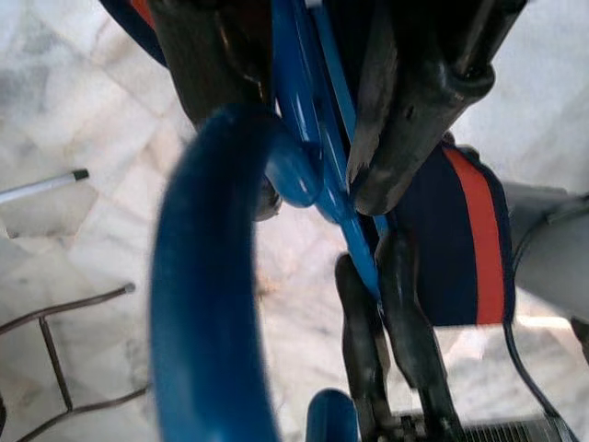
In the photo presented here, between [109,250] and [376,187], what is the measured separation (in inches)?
42.47

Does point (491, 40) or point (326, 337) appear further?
point (326, 337)

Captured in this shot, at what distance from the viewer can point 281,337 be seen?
1086mm

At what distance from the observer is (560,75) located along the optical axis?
0.74 m

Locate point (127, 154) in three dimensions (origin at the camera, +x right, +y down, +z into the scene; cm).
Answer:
(-41.4, -17.6, 90.5)

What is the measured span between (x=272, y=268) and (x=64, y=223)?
23.02 inches

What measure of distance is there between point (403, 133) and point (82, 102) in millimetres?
993

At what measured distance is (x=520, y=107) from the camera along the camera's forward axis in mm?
771

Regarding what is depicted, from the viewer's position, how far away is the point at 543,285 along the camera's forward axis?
0.23 meters

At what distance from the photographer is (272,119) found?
0.237ft

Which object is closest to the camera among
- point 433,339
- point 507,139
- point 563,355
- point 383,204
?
point 383,204

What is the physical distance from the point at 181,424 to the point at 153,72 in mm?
906

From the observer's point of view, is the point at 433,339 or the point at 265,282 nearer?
the point at 433,339

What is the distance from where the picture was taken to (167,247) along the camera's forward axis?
0.06 meters

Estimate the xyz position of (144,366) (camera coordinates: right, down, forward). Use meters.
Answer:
(-0.492, 0.466, 1.194)

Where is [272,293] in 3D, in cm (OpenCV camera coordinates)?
(-6.1, 19.0, 102.7)

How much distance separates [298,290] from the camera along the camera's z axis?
1016mm

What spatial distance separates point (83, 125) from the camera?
88.8 centimetres

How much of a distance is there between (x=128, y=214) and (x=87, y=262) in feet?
0.72

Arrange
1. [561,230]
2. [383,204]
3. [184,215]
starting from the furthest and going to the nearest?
[561,230] > [383,204] > [184,215]

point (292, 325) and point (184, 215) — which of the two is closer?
point (184, 215)

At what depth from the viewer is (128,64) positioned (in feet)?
2.70

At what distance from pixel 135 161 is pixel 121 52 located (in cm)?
24.8
